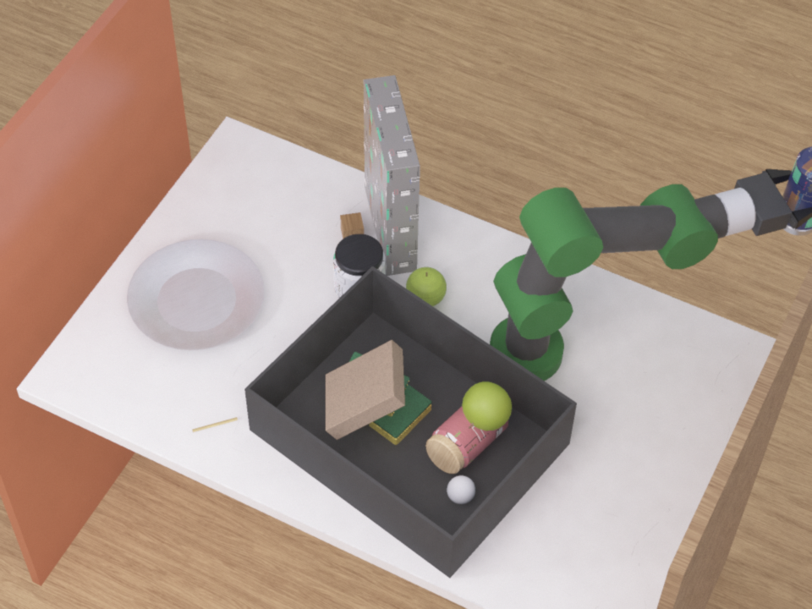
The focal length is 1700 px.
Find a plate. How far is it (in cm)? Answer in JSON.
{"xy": [195, 294], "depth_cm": 279.9}
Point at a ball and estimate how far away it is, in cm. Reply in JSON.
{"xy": [461, 490], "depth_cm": 254.8}
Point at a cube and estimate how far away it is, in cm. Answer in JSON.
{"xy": [351, 224], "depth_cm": 284.8}
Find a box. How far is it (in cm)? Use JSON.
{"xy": [391, 173], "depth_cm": 261.6}
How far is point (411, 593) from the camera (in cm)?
335.0
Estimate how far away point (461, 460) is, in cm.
255.4
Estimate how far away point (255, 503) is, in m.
2.591
